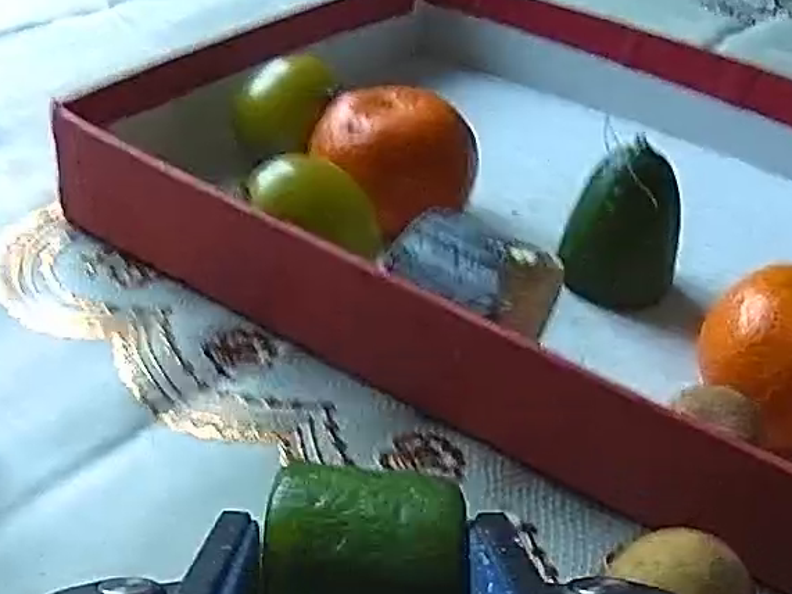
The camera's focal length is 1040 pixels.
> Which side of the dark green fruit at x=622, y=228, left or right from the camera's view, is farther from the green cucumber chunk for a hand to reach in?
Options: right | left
right
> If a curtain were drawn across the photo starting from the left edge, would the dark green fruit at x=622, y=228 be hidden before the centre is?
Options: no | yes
no
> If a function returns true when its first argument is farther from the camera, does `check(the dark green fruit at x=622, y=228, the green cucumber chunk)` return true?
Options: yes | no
yes
